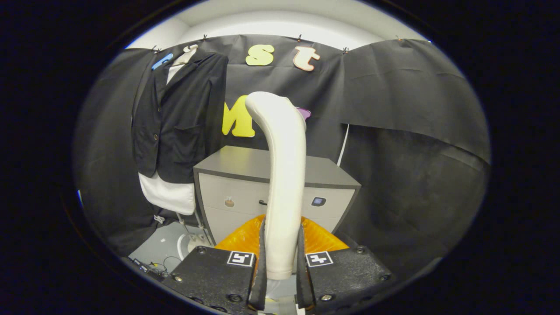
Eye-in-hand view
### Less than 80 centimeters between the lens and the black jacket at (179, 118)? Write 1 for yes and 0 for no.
1

